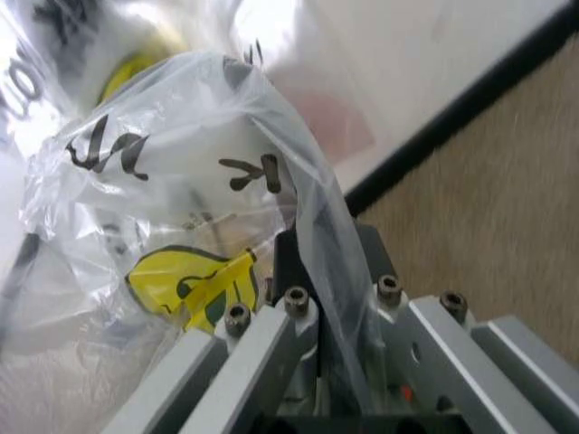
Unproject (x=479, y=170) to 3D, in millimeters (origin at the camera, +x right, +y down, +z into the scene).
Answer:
(299, -57, 446)

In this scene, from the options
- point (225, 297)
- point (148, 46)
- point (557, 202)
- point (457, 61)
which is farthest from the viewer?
point (457, 61)

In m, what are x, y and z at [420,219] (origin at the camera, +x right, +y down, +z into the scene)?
(0.220, -0.001, 0.477)

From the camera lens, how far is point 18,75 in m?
0.296

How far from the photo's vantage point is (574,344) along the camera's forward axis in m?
0.316

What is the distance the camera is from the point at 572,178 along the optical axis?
14.69 inches

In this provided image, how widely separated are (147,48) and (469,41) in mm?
428

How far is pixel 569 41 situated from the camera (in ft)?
1.437

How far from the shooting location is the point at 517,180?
0.410m

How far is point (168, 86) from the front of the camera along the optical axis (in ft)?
0.425

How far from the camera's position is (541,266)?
35.9 cm

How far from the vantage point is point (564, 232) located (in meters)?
0.357

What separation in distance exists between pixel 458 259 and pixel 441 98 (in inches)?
7.46

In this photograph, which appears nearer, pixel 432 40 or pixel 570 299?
pixel 570 299

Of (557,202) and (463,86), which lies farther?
(463,86)

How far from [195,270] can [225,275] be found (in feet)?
0.050

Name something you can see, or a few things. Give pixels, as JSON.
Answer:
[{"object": "garbage bag", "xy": [226, 180]}]

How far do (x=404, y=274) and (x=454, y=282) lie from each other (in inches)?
2.79
